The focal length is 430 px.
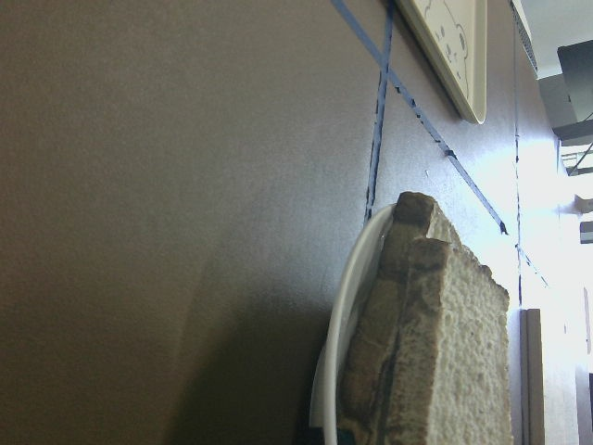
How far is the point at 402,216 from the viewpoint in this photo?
196 millimetres

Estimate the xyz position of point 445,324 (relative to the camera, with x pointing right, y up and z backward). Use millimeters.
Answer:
(56, -38, -164)

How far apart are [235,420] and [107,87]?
0.123 metres

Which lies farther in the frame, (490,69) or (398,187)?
(490,69)

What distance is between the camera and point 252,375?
0.169 metres

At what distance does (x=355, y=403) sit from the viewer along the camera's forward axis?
157 mm

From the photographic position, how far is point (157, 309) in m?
0.139

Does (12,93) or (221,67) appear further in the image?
(221,67)

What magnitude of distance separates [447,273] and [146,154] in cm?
12.1

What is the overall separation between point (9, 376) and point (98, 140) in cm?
6.8

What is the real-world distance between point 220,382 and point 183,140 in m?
0.088

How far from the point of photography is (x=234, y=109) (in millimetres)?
175

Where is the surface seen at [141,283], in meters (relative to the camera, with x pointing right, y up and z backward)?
(-0.049, -0.018, -0.136)

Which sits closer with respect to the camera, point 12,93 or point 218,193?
point 12,93

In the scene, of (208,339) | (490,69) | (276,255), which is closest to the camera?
(208,339)

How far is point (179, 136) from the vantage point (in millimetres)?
152

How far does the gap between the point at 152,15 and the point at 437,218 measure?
0.141m

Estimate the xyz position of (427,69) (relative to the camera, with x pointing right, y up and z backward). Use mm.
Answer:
(107, 127, -353)

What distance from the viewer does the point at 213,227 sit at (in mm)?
161

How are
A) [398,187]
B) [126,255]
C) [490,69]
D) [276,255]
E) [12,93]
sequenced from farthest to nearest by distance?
[490,69], [398,187], [276,255], [126,255], [12,93]

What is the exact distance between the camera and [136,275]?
0.442 feet

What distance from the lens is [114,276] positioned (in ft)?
0.423

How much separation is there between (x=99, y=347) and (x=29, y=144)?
5.9 cm
